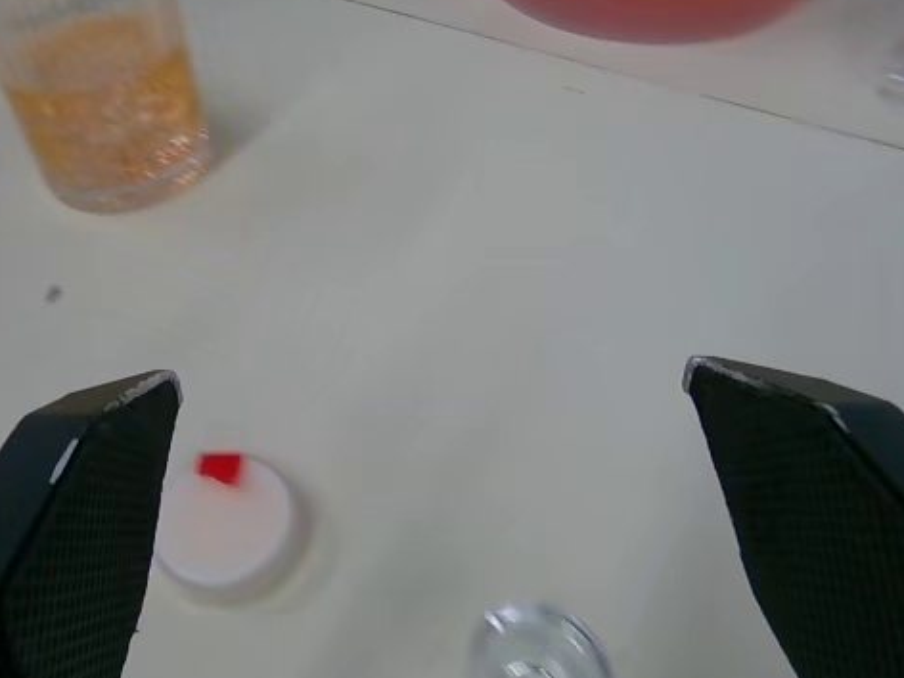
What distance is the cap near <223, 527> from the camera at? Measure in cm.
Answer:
18.4 centimetres
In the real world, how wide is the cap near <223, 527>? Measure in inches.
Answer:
1.4 inches
